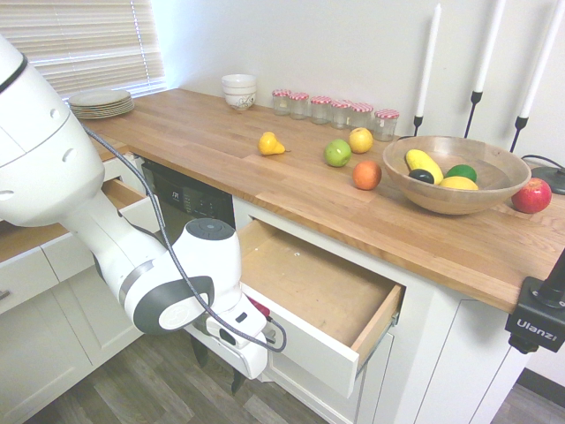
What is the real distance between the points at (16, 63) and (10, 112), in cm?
4.1
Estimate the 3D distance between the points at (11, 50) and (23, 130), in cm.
6.2
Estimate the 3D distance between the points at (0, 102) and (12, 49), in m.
0.05
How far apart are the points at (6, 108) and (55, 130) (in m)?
0.04
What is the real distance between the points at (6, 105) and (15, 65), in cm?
3.4
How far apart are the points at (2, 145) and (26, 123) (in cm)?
2.3
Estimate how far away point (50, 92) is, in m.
0.29
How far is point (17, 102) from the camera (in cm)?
25.7
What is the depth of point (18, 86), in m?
0.26
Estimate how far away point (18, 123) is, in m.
0.26
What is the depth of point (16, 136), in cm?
26.0
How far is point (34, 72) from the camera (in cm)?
27.9
